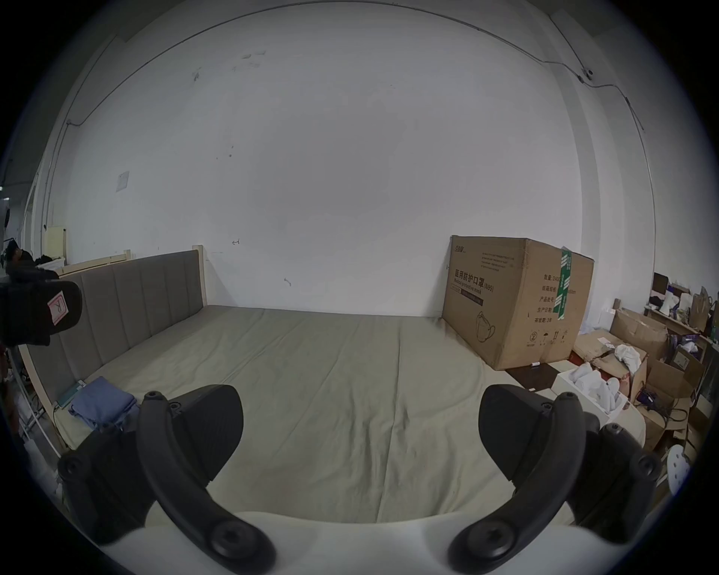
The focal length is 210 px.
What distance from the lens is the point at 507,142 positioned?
964 mm

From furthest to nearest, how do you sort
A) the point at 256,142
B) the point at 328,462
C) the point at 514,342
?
the point at 256,142 > the point at 514,342 > the point at 328,462

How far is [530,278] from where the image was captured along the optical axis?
22.78 inches

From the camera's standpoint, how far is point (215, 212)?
41.08 inches

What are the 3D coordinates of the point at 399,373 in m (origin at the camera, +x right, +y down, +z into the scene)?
(0.130, 0.279, 0.649)

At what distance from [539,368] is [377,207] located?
1.099 m

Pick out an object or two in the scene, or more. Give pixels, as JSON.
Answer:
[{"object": "grey padded headboard", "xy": [132, 296]}]

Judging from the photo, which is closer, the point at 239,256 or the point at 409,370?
the point at 409,370

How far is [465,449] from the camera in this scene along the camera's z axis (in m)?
0.345

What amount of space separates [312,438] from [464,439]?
35.0 centimetres

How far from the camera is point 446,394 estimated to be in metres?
0.544

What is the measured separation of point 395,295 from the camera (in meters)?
1.196

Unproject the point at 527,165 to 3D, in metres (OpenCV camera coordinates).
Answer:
(1.156, -0.842, 0.992)

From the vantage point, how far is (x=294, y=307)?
118.7cm

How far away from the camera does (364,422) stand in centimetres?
44.5

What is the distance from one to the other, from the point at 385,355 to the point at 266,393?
441 mm

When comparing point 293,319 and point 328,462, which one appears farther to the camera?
point 293,319

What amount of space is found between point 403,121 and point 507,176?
738 millimetres
